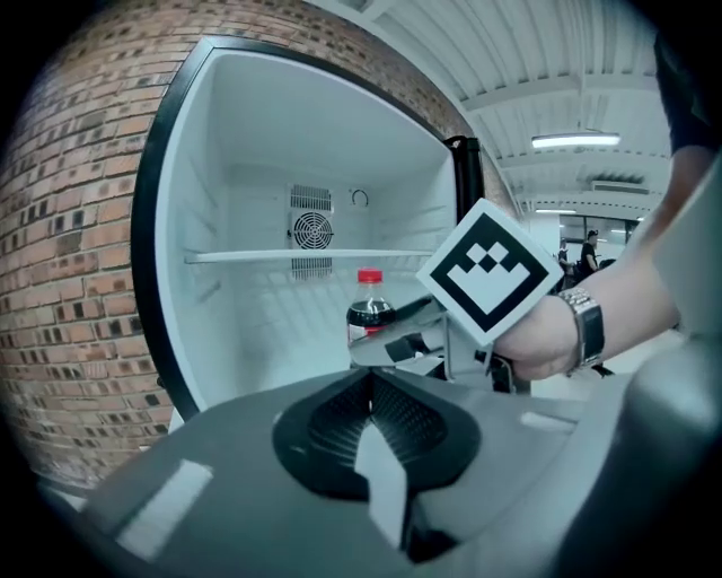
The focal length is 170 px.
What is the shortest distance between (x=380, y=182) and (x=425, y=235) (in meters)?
0.177

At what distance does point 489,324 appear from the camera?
0.087 metres

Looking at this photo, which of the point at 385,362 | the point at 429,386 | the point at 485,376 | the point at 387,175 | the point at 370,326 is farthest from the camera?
the point at 387,175

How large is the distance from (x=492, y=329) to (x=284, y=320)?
34.0 cm

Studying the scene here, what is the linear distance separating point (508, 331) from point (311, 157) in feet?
1.205

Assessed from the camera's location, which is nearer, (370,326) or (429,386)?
(429,386)

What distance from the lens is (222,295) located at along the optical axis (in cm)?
22.4

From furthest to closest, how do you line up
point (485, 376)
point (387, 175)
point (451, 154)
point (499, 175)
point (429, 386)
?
point (499, 175) → point (387, 175) → point (451, 154) → point (485, 376) → point (429, 386)

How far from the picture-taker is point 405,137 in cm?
21.4

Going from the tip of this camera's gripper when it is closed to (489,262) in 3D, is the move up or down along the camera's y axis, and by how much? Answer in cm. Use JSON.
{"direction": "up", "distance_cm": 6.7}

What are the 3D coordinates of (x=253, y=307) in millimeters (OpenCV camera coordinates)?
(-209, 39, 284)

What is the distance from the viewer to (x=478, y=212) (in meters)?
0.085

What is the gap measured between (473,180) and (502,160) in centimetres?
367.0

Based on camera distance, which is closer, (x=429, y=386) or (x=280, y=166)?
(x=429, y=386)

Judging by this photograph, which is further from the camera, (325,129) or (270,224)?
(270,224)

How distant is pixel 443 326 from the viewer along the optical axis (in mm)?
111

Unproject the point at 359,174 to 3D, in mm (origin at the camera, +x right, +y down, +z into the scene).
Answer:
(-13, -249, 338)

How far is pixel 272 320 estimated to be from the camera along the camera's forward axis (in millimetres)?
309

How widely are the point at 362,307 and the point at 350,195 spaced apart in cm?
29.6

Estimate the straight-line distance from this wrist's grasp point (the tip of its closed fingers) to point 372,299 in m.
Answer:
0.094

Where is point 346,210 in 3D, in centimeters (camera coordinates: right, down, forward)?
(-4.2, -17.5, 37.2)

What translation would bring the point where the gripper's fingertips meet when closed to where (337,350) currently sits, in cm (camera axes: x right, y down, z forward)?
(-6.8, 8.6, 24.6)

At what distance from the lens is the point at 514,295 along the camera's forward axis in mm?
78

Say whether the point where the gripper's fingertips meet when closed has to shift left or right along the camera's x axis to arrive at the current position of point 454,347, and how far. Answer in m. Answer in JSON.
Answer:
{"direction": "right", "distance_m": 0.054}

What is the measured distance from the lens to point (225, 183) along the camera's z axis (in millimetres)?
216

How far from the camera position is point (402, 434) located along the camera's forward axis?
7.5 cm

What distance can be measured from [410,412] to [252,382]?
281 mm
